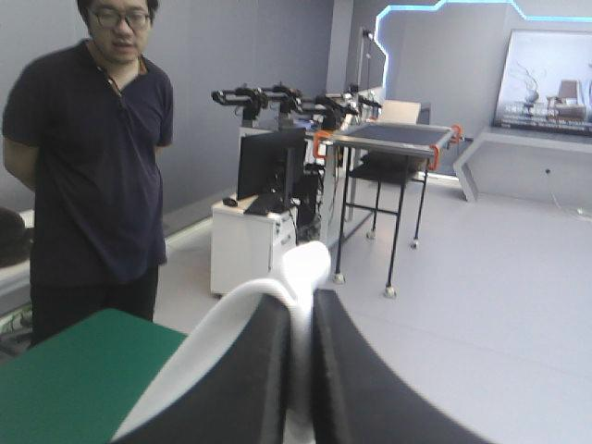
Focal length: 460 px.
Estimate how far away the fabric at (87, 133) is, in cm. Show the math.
Actual span ≈ 65.2 cm
Opposite edges: (87, 51), (87, 284)
Span in pixels = 284 - 51 = 233 px
Distance = focal length × actual span / span in pixels = 460 × 65.2 / 233 = 128.7 cm
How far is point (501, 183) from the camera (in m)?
5.028
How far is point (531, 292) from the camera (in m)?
3.085
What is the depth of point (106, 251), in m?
1.343
